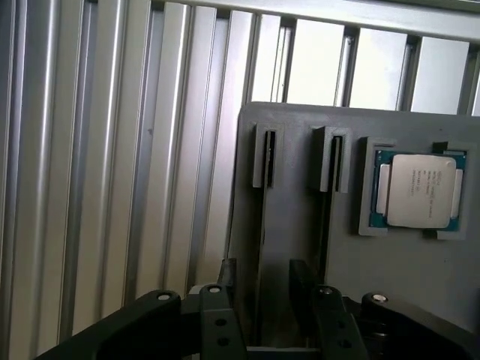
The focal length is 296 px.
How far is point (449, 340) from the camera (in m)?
0.08
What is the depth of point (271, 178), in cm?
16.1
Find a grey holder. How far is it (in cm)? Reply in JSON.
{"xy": [300, 224], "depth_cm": 18.0}
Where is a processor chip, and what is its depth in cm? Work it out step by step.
Position in the image: (420, 190)
Edge pixels: (418, 228), (424, 154)
Span in the image = √((424 − 418)² + (228 − 154)²) = 74 px
True span ≈ 4.2 cm
Depth = focal length × true span ÷ span in the image = 296 × 4.2 ÷ 74 = 16.8 cm
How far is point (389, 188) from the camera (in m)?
0.17
